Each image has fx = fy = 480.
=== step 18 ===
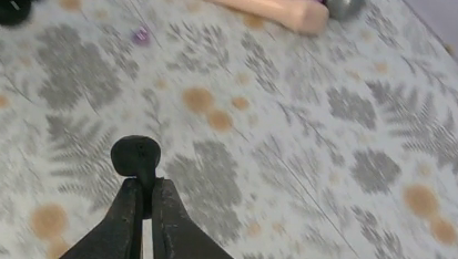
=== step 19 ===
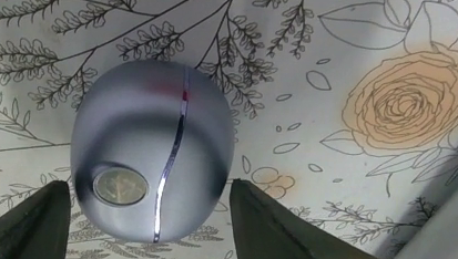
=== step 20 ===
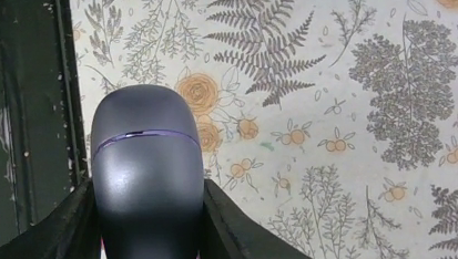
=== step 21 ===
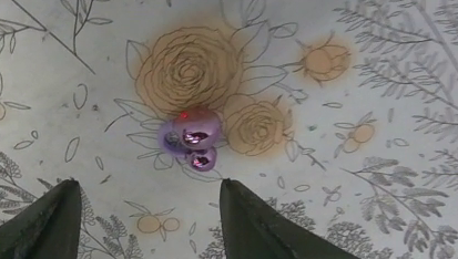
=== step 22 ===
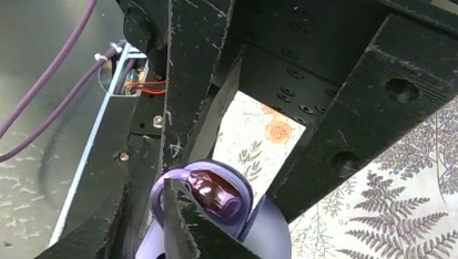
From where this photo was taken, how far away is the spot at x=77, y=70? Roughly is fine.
~0.60 m
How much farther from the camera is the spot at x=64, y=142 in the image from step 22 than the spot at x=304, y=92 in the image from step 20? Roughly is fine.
0.09 m
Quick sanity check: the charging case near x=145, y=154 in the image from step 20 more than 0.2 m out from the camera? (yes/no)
No
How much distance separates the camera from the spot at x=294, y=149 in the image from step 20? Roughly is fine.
~0.44 m
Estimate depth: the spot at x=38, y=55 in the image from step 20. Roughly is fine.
~0.46 m
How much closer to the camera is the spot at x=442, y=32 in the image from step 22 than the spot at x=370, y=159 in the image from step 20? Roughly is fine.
0.32 m
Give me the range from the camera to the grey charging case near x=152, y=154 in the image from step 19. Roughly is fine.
~0.13 m
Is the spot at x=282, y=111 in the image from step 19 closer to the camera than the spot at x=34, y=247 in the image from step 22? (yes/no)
Yes
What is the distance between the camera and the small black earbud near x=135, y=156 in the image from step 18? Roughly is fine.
~0.15 m
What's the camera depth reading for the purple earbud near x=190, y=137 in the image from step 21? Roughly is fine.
~0.19 m
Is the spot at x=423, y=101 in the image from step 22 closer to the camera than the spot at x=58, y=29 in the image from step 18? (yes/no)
Yes
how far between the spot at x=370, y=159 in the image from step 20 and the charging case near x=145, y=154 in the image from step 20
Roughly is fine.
~0.36 m
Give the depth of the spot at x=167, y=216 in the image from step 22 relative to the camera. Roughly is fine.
~0.13 m
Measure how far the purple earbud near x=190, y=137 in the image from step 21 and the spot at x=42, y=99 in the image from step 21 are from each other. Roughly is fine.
~0.06 m
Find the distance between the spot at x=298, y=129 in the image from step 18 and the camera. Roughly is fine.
~0.62 m
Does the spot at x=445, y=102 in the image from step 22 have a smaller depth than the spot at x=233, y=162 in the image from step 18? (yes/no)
Yes
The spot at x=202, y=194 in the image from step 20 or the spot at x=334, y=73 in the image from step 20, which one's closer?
The spot at x=202, y=194 in the image from step 20
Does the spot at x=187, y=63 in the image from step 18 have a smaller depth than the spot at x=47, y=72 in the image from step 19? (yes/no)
No
